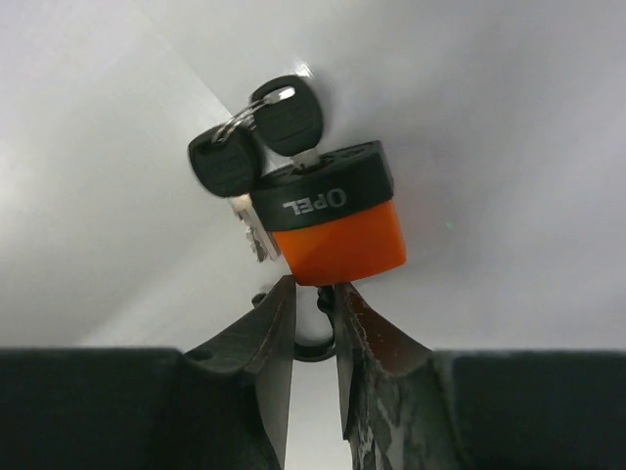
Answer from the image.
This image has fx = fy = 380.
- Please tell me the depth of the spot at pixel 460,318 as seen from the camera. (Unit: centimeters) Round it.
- 16 cm.
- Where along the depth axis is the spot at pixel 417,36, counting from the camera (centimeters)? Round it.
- Around 12 cm.
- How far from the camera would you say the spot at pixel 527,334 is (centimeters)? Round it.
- Maybe 16 cm.
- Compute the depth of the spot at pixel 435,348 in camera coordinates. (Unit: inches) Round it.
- 7 in or so.
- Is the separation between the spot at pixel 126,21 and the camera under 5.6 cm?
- no
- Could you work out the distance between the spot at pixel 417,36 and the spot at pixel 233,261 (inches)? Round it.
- It comes to 4 in.
